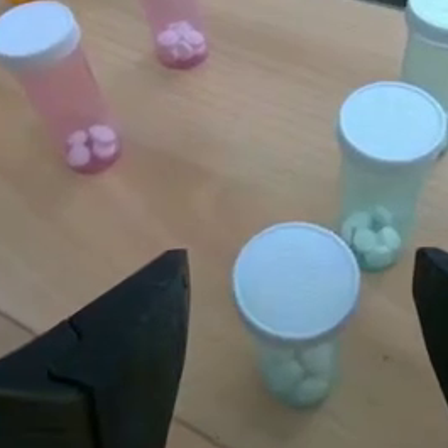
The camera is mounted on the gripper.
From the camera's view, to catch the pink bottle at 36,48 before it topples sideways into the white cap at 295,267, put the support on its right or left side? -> Right.
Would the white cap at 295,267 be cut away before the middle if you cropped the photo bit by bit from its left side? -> No.
